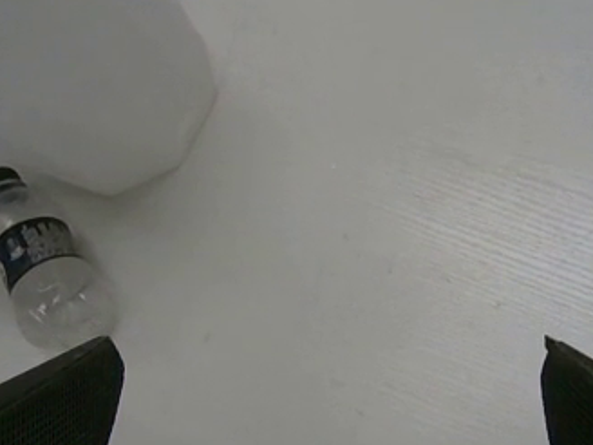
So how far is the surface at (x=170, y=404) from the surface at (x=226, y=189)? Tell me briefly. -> Roughly 162 mm.
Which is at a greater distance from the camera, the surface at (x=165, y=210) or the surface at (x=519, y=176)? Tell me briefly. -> The more distant is the surface at (x=165, y=210).
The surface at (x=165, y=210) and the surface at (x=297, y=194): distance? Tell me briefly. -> My estimate is 106 mm.
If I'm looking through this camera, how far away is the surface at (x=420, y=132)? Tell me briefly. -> Somewhere near 503 mm.
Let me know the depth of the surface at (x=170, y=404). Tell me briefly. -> I'd say 504 mm.
